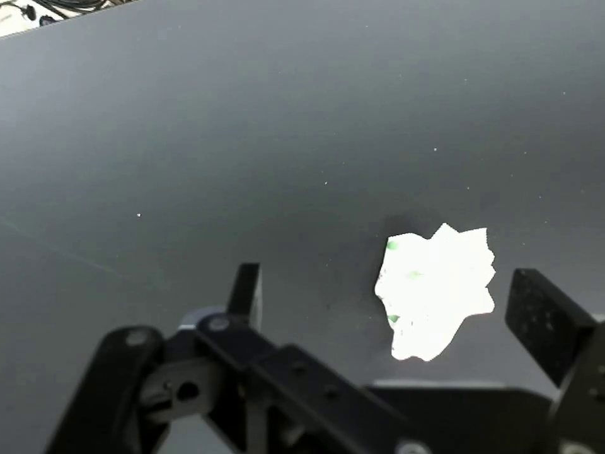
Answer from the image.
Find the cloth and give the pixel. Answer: (440, 289)
